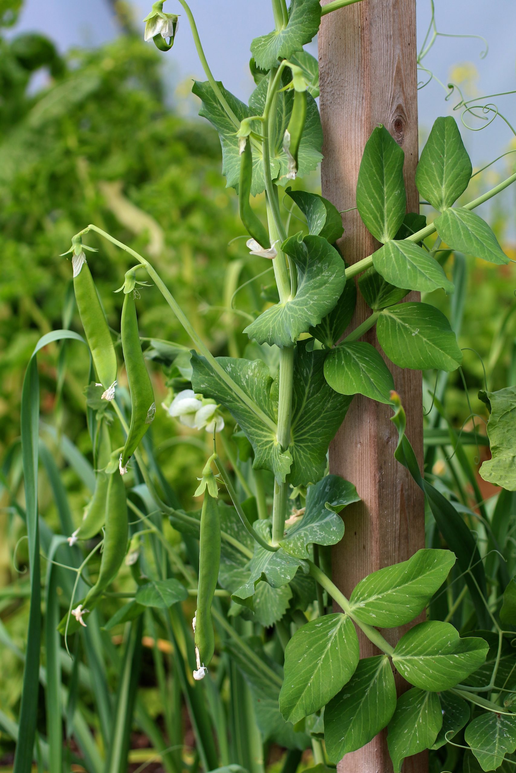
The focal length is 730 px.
Do you think the green stem at [189, 327] or the hanging pea pod at [207, 581] is bigger in real life? the green stem
Quick check: width of the green stem at [189, 327]? 0.3 cm
Say the depth of the broad green leaf at [312, 417]. 30.3 cm
